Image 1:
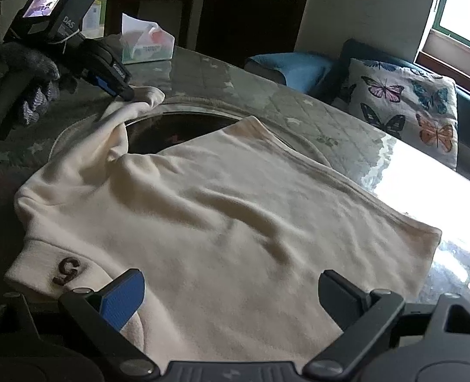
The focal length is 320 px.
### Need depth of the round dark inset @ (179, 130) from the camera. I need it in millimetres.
392 millimetres

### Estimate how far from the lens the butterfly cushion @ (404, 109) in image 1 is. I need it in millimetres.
1315 millimetres

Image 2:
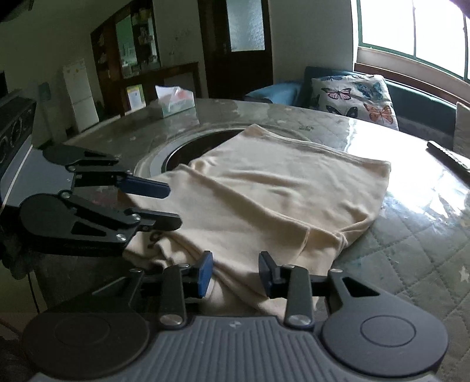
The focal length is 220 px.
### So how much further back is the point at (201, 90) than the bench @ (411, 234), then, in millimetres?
2219 millimetres

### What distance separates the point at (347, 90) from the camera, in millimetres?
1246 millimetres

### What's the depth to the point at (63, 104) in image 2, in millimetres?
2848 millimetres

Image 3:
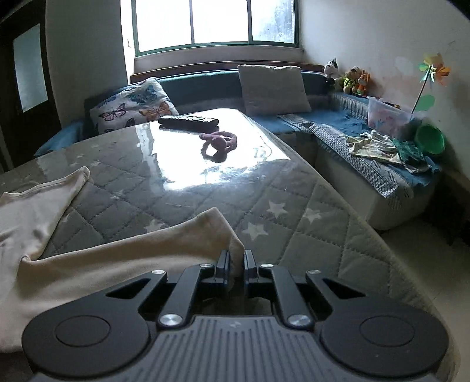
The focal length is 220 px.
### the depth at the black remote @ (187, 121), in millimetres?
453 millimetres

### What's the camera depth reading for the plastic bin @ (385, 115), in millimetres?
1184 millimetres

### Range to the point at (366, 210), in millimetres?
996 millimetres

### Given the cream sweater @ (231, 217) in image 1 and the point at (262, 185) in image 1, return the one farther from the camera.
the point at (262, 185) in image 1

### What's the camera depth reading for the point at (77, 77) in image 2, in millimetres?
2666 millimetres

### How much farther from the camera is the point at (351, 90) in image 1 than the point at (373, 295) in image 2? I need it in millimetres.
1382 millimetres

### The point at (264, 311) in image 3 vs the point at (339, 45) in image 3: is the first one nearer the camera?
yes

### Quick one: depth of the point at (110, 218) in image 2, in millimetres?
147 millimetres

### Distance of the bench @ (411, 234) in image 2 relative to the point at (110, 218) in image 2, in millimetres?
306 millimetres

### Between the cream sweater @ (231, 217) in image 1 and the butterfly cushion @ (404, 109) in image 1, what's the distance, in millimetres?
1369 millimetres

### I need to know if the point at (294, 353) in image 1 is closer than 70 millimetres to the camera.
no

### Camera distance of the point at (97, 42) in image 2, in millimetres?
2690 millimetres

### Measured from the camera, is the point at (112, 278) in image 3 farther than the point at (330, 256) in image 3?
no

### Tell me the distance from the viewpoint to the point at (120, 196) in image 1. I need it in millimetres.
259 millimetres

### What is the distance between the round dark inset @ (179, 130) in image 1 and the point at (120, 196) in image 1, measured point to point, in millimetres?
157 millimetres

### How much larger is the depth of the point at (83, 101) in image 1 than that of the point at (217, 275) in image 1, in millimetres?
192 millimetres

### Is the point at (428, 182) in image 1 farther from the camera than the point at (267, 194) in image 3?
yes

